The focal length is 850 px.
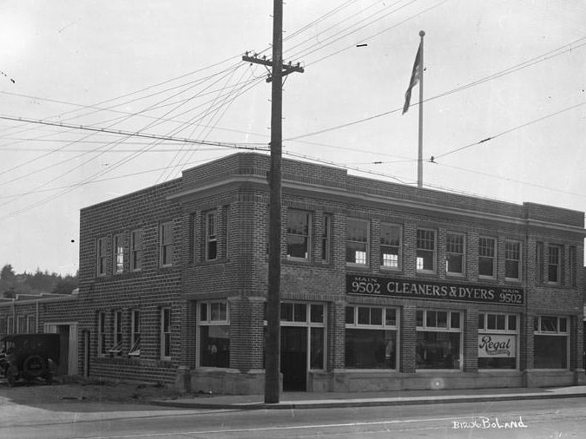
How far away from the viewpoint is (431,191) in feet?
103

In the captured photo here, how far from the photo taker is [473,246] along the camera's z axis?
1275 inches

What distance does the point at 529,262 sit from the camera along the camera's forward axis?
112 ft

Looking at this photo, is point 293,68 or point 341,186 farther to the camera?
point 341,186

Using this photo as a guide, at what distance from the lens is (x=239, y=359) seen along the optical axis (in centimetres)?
2604

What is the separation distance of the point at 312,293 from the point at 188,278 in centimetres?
436

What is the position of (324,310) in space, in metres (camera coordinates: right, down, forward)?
(1.04, 3.02, 28.25)

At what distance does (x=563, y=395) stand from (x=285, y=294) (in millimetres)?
11009

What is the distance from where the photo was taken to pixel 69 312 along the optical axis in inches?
1501

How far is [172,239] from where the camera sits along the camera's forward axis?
30268 mm

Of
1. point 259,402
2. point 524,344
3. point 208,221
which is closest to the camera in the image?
point 259,402

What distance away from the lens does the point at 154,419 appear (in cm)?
1890

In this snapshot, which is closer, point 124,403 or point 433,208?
point 124,403

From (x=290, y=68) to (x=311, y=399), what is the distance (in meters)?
9.52

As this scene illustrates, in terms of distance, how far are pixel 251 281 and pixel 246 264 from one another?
553 millimetres

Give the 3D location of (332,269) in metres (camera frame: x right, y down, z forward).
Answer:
(1.29, 1.65, 28.13)

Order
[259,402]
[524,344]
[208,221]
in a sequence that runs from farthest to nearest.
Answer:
[524,344]
[208,221]
[259,402]

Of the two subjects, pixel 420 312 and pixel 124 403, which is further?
pixel 420 312

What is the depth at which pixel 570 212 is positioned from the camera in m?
36.1

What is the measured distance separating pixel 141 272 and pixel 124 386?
4.37m

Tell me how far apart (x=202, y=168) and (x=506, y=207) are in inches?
497

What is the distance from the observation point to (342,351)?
1108 inches

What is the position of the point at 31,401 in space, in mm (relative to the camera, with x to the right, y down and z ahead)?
(-7505, 5224, 24383)
